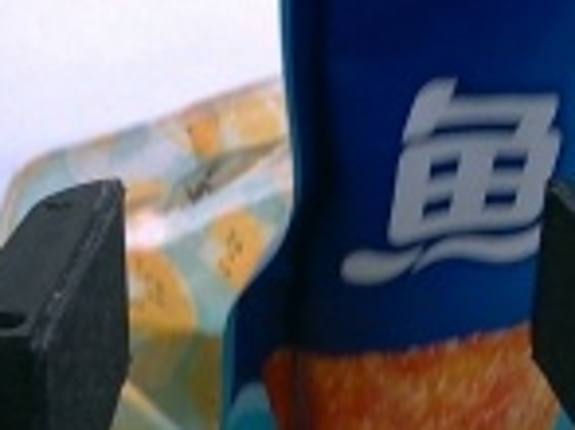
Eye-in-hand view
**Question:** Can you tell how much farther the camera is from point (440, 412) than from point (436, 173)?
A) 67 millimetres
B) 33 millimetres
C) 17 millimetres
D) 8 millimetres
**Answer:** B)

**Question:** Can you tell how much farther the camera is from point (530, 181) than from point (412, 52)?
A) 25 millimetres
B) 12 millimetres
**Answer:** A)

**Question:** Can you tell how much farther the camera is from point (463, 361) than from the packet located at (569, 95)?
**Answer:** 25 millimetres

